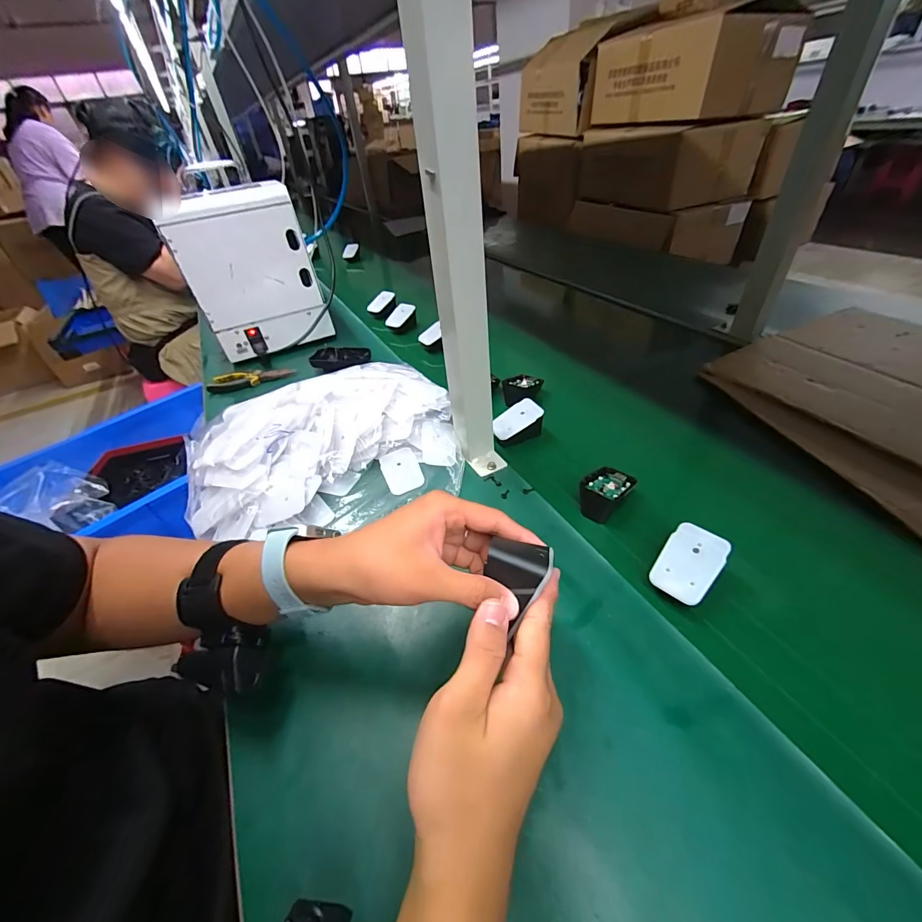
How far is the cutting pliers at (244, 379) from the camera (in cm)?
73.5
